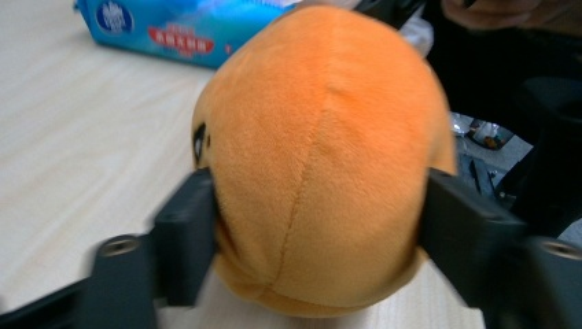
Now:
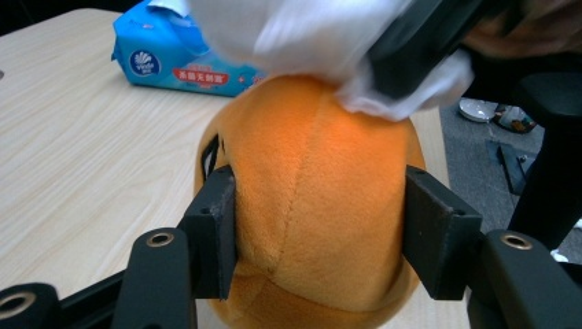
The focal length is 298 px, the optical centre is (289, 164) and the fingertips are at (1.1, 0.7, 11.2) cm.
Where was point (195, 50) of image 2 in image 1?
[177, 6]
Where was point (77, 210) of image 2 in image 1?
[2, 179]
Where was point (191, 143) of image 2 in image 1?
[164, 113]
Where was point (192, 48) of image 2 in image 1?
[173, 4]
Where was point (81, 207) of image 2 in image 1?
[9, 176]
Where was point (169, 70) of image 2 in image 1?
[143, 29]
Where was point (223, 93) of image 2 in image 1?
[205, 64]
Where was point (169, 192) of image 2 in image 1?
[129, 166]
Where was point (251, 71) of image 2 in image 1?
[241, 40]
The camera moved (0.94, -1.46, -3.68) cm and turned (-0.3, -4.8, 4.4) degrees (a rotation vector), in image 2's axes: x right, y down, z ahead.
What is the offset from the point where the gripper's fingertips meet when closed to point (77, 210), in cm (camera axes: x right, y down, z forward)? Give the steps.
In image 1: (2, 179)
Lens distortion: small
Without the rotation = (2, 179) rotated by (0.3, 4.8, -4.4) degrees = (48, 196)
Disparity in x = 48 - 77 = -29 px
Pixels from centre = 48 - 289 = -241 px
Depth = (focal length * move right - pixels from centre * move ahead) / disparity = (298 * 0.94 - (-241) * (-3.68)) / (-29) = (280.12 - 886.88) / (-29) = -606.76 / (-29) = 20.9 cm
Right of the camera ~ -15.0 cm
Down from the camera ~ 3.3 cm
From the fingertips = (right, down, depth) - fingertips = (-15.0, 3.3, 20.9) - (1.1, 0.7, 11.2) = (-16.1, 2.6, 9.7) cm
Between the fingers? no
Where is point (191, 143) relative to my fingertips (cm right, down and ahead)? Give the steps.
In image 1: (164, 113)
Lens distortion: small
Without the rotation = (164, 113) rotated by (0.3, 4.8, -4.4) degrees = (189, 122)
Disparity in y = 122 - 143 = -21 px
Pixels from centre = 122 - 164 = -42 px
Depth = (focal length * move down - pixels from centre * move ahead) / disparity = (298 * (-1.46) - (-42) * (-3.68)) / (-21) = (-435.08 - 154.56) / (-21) = -589.64 / (-21) = 28.1 cm
Right of the camera = (x - centre x) * depth / focal length = (191 - 289) * 28.1 / 298 = -9.2 cm
Down from the camera = (y - centre y) * depth / focal length = (143 - 164) * 28.1 / 298 = -2.0 cm
From the fingertips = (right, down, depth) - fingertips = (-9.2, -2.0, 28.1) - (1.1, 0.7, 11.2) = (-10.3, -2.7, 16.9) cm
Between the fingers? no
